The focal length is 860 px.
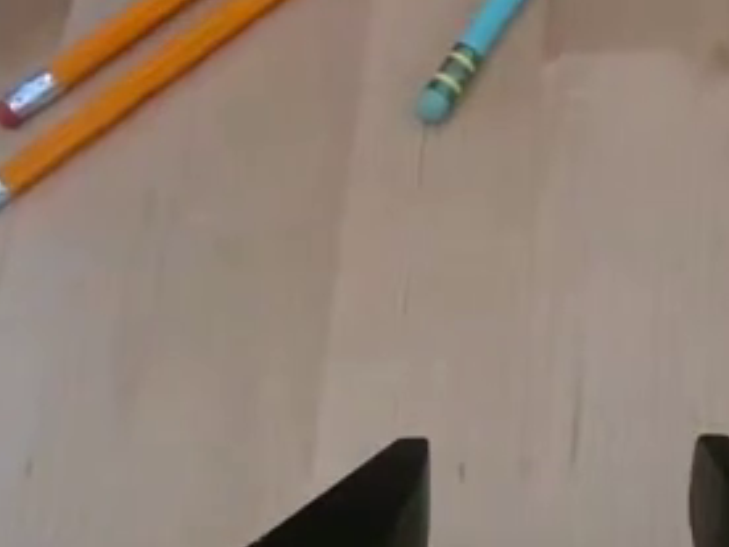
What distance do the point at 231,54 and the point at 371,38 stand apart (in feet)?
0.129

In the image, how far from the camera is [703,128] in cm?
19.3

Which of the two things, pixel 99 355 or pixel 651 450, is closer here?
pixel 651 450

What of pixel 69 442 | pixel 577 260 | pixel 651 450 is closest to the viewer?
pixel 651 450

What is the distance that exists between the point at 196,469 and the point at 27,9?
0.155 meters

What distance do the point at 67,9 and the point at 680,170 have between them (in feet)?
0.599

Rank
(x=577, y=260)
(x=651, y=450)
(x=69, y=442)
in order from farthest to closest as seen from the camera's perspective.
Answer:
(x=69, y=442) > (x=577, y=260) > (x=651, y=450)

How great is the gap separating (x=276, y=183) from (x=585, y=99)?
3.12 inches

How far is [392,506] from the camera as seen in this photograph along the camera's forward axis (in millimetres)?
83

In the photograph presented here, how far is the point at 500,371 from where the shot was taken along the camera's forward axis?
0.184 meters

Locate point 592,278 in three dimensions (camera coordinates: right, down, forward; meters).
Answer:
(0.051, 0.001, 0.186)

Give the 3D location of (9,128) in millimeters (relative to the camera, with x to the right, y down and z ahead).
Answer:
(-97, -40, 255)

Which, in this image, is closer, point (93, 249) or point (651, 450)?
point (651, 450)

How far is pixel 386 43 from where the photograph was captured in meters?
0.229

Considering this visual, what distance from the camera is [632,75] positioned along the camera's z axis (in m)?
0.204

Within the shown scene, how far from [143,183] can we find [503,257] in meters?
0.098

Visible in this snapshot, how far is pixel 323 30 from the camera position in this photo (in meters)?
0.237

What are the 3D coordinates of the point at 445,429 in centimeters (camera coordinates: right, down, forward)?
(1.8, 3.4, 18.3)

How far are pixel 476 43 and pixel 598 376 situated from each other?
9.0 cm

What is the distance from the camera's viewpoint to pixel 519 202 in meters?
0.199

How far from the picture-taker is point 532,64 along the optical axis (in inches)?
8.39

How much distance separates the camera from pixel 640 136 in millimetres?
196

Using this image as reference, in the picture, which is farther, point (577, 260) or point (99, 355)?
point (99, 355)
